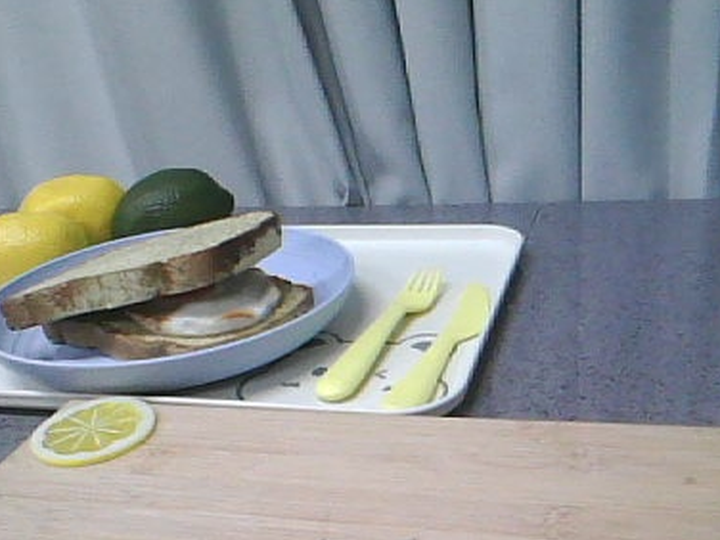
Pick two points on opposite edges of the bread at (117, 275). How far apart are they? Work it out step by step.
Real size: about 16.7 cm
Edges: (0, 305), (280, 235)
Apparent size = sqrt((280 - 0)^2 + (305 - 235)^2) = 289 px
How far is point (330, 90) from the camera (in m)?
0.73
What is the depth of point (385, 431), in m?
0.42
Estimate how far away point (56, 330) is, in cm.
53.2
